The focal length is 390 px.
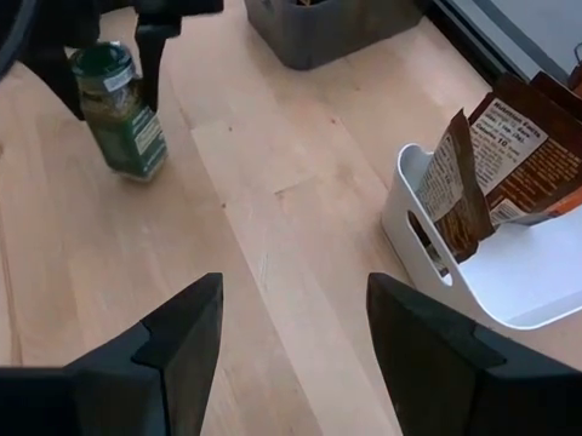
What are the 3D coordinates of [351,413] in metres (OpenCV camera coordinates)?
(0.041, 0.138, 0.280)

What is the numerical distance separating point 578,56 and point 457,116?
186.2 cm

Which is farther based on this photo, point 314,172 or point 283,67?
point 283,67

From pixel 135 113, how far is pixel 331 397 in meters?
0.257

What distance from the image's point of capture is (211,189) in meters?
0.354

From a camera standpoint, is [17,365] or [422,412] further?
[17,365]

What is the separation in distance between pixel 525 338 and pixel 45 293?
37.7 cm

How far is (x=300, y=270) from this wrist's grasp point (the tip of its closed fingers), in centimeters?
21.6

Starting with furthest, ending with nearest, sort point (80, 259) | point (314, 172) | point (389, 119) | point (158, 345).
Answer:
1. point (389, 119)
2. point (314, 172)
3. point (80, 259)
4. point (158, 345)

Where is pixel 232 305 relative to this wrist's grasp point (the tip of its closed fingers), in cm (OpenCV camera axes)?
(-4.8, 5.1, 19.9)

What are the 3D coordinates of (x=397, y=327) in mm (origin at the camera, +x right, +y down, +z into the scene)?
(23, 24, 88)

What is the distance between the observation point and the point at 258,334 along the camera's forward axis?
0.300m

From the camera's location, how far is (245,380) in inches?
11.24

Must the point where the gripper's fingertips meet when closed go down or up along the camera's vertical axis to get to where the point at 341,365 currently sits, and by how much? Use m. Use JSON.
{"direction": "down", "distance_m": 0.090}

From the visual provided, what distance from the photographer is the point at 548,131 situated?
255mm

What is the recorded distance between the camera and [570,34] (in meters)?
1.724

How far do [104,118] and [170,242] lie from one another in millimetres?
113

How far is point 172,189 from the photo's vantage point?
35.2 cm

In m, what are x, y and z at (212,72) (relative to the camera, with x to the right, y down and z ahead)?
(-0.085, -0.157, 0.417)

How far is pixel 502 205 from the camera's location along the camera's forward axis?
293mm

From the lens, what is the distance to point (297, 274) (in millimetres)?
323

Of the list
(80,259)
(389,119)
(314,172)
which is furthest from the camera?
(389,119)

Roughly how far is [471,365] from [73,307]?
31.6cm

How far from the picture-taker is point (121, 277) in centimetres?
31.4

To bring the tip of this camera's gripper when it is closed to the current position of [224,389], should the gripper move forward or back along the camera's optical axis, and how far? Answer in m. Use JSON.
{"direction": "forward", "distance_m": 0.173}

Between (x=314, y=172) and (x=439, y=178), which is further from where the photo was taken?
(x=314, y=172)

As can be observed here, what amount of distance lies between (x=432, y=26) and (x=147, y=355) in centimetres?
49.7
